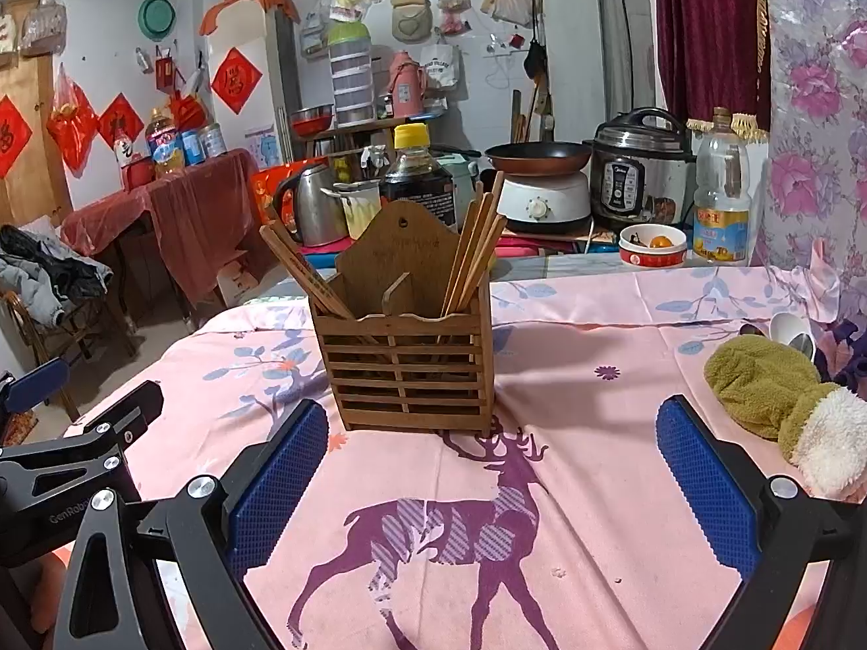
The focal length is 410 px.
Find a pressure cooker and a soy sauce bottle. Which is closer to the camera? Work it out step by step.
Pressure cooker: pixel (643, 167), depth ≈ 82.1 cm
Soy sauce bottle: pixel (417, 176), depth ≈ 36.8 cm
Depths: 36.8 < 82.1
Closer to the camera: soy sauce bottle
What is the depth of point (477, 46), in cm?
210.2
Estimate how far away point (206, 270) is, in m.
1.577
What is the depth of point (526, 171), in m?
0.860
